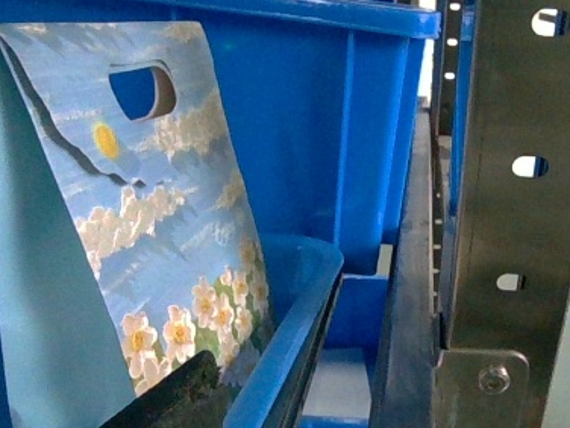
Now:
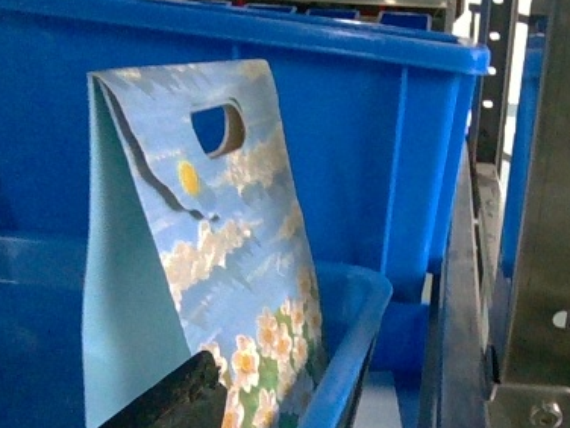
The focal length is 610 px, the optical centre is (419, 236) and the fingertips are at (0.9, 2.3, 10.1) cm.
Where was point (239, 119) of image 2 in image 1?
[169, 83]
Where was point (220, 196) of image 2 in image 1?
[145, 161]
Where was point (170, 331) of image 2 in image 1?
[91, 301]
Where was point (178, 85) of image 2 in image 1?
[93, 43]
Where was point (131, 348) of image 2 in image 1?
[50, 319]
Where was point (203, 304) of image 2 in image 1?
[128, 272]
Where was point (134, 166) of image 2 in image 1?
[40, 126]
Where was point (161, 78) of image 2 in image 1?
[72, 34]
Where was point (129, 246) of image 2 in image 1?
[41, 212]
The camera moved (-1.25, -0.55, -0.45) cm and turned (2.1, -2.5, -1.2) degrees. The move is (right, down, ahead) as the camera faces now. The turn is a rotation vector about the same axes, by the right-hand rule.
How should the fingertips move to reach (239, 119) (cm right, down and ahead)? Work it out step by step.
In image 1: (169, 83)
Lens distortion: small
With the camera's turn undone = (169, 83) rotated by (-2.1, 2.5, 1.2) degrees = (204, 104)
Shift in x = 204 - 239 = -35 px
Pixels from centre = 204 - 419 = -215 px
Depth = (focal length * move right - pixels from centre * move ahead) / shift = (610 * (-1.25) - (-215) * (-0.45)) / (-35) = (-762.5 - 96.75) / (-35) = -859.25 / (-35) = 24.6 cm
Right of the camera = (x - centre x) * depth / focal length = (239 - 419) * 24.6 / 610 = -7.3 cm
Down from the camera = (y - centre y) * depth / focal length = (119 - 236) * 24.6 / 610 = -4.7 cm
From the fingertips = (right, down, depth) - fingertips = (-7.3, -4.7, 24.6) - (0.9, 2.3, 10.1) = (-8.2, -7.0, 14.5) cm
If I closed now, would that point be between the fingertips? no
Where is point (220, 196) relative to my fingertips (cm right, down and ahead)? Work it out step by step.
In image 1: (145, 161)
Lens distortion: small
With the camera's turn undone = (145, 161) rotated by (-2.1, 2.5, 1.2) degrees = (179, 179)
Shift in x = 179 - 220 = -41 px
Pixels from centre = 179 - 419 = -240 px
Depth = (focal length * move right - pixels from centre * move ahead) / shift = (610 * (-1.25) - (-240) * (-0.45)) / (-41) = (-762.5 - 108) / (-41) = -870.5 / (-41) = 21.2 cm
Right of the camera = (x - centre x) * depth / focal length = (220 - 419) * 21.2 / 610 = -6.9 cm
Down from the camera = (y - centre y) * depth / focal length = (196 - 236) * 21.2 / 610 = -1.4 cm
From the fingertips = (right, down, depth) - fingertips = (-6.9, -1.4, 21.2) - (0.9, 2.3, 10.1) = (-7.8, -3.7, 11.1) cm
If I closed now, would that point be between the fingertips? no
